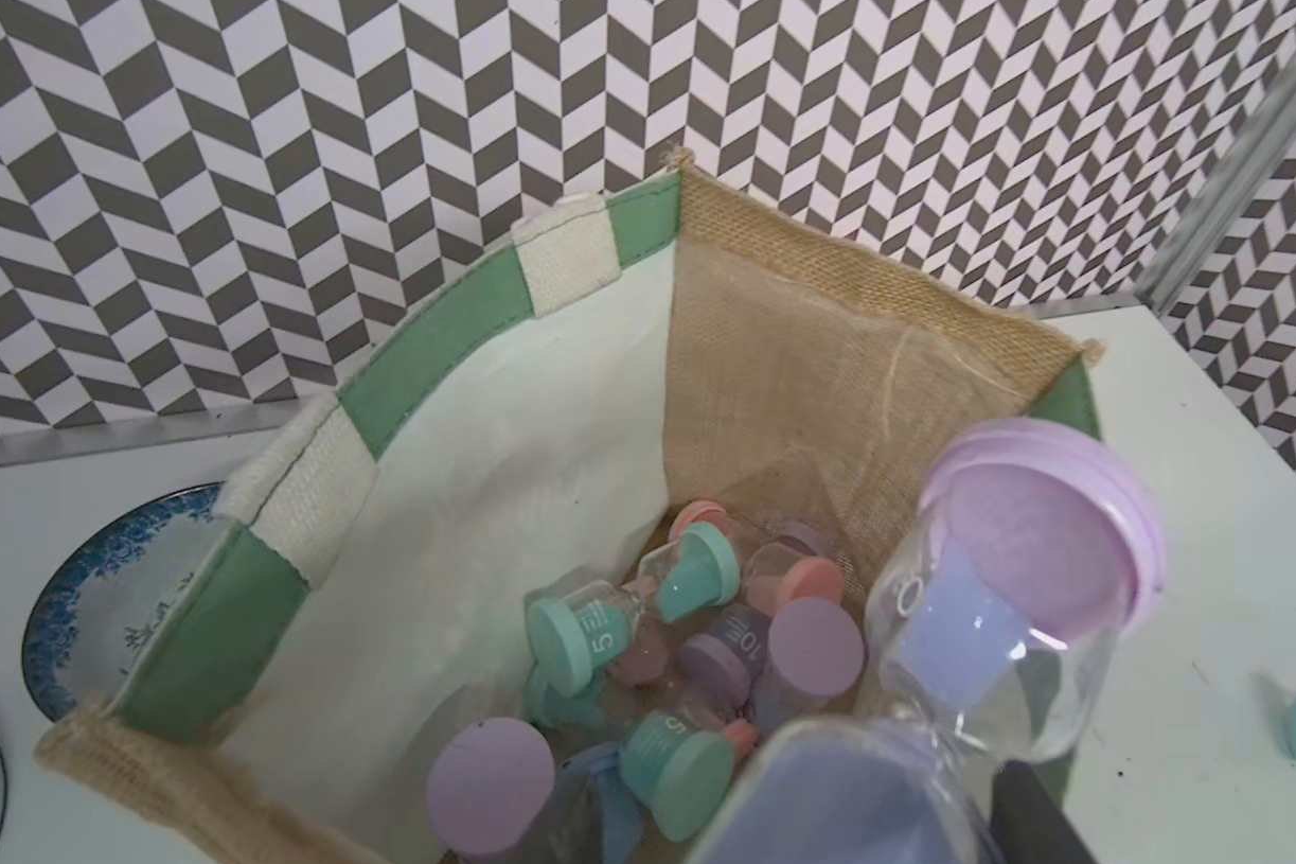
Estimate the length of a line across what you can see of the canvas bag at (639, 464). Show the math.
Physical size ≈ 25.5 cm
Endpoints: (180, 831), (893, 261)
Apparent size = sqrt((893 - 180)^2 + (831 - 261)^2) = 913 px
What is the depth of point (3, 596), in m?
0.363
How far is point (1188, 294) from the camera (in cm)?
75.6
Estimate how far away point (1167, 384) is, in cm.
65.1
